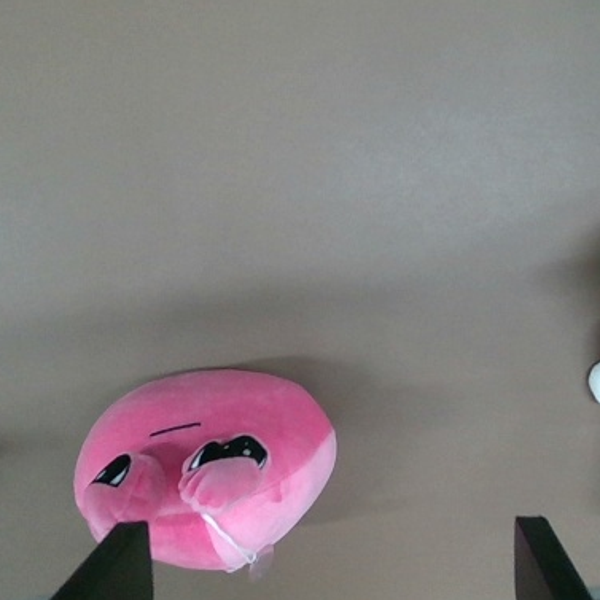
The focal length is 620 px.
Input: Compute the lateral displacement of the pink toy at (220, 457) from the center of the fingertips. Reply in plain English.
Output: Measured left/right from the fingertips, the pink toy at (220, 457) sits 7.7cm to the left.
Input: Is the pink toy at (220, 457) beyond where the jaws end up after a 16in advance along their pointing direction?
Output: No.
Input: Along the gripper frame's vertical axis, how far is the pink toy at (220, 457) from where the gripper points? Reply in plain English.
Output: The TCP, moving up or down in the gripper's own frame to center on the pink toy at (220, 457), needs to go 5.1cm down.
